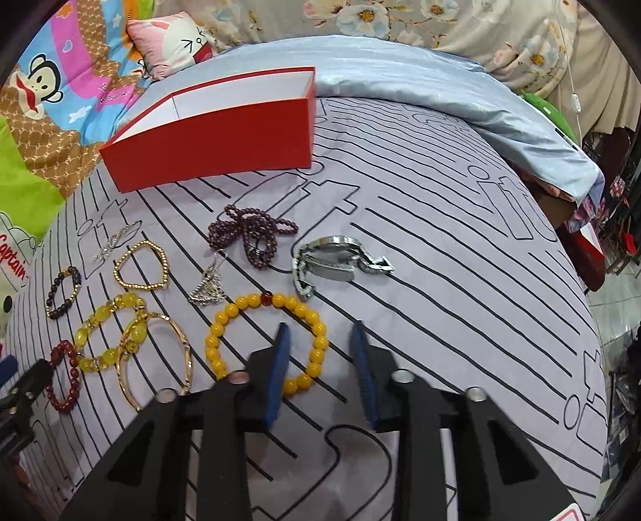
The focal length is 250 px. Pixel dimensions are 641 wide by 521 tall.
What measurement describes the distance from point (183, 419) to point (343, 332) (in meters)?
0.090

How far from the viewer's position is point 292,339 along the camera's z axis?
0.420ft

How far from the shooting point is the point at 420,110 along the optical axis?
315 millimetres

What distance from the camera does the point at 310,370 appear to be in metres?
0.114

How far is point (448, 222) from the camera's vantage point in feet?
0.560

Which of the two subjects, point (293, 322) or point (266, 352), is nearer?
point (266, 352)

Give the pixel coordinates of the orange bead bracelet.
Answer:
(257, 301)

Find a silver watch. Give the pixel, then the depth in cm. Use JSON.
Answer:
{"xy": [333, 257], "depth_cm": 14.6}

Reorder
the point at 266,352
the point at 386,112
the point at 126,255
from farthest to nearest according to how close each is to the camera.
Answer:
1. the point at 386,112
2. the point at 126,255
3. the point at 266,352

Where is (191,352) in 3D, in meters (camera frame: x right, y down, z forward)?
(-0.075, 0.047, 0.123)

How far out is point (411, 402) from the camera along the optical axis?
0.209 ft

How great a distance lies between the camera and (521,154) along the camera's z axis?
1.039ft

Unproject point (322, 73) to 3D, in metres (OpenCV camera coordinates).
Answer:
(0.001, -0.339, 0.331)

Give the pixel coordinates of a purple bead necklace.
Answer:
[257,237]

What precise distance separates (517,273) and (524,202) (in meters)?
0.108

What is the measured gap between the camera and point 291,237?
0.166m

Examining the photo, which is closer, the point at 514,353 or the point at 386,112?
the point at 514,353

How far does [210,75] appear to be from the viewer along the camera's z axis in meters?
0.409

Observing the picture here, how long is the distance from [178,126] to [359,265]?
0.189 metres

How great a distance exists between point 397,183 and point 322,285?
0.116 metres
